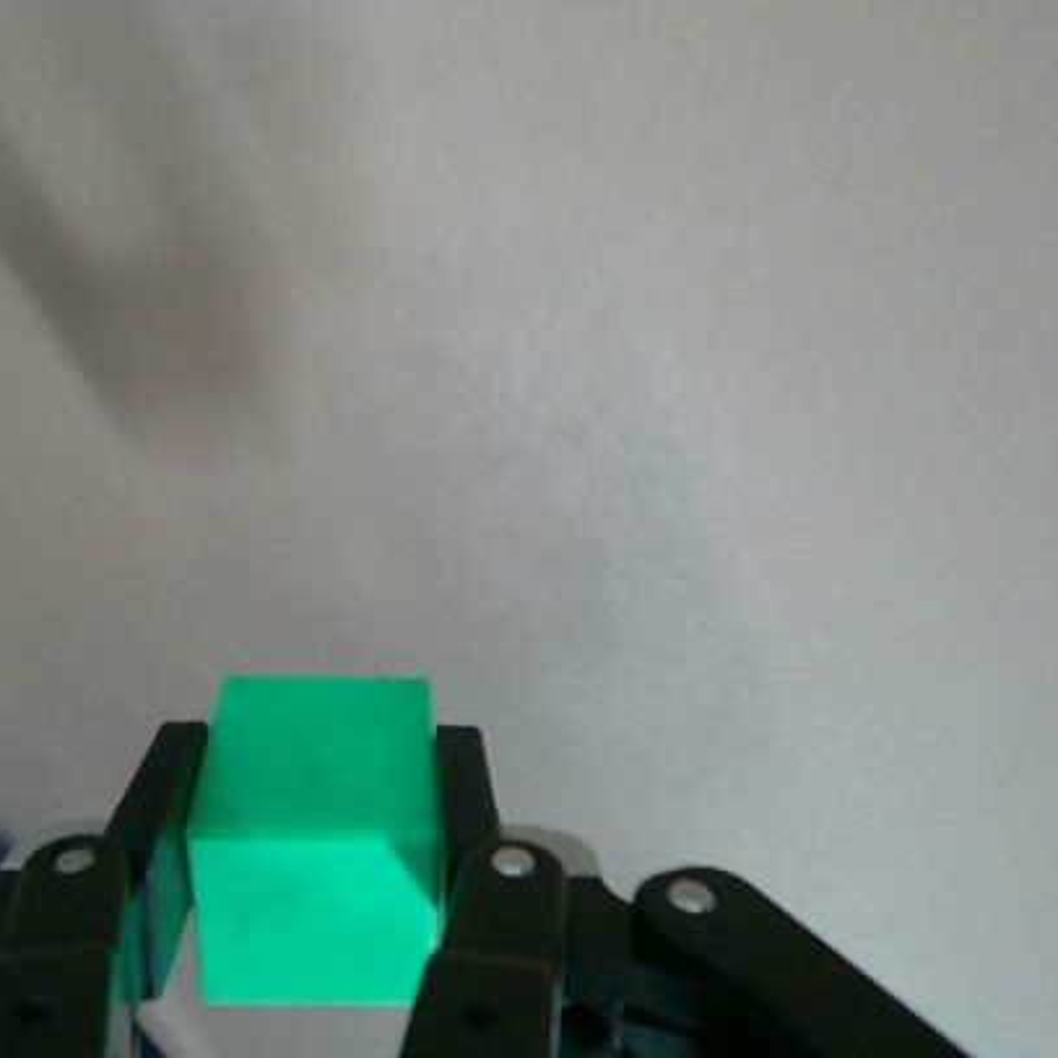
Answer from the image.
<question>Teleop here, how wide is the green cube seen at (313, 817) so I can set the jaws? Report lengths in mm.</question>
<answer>32 mm</answer>
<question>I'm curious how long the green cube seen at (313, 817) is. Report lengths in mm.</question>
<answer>45 mm</answer>
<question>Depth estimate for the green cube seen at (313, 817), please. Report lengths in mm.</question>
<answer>133 mm</answer>
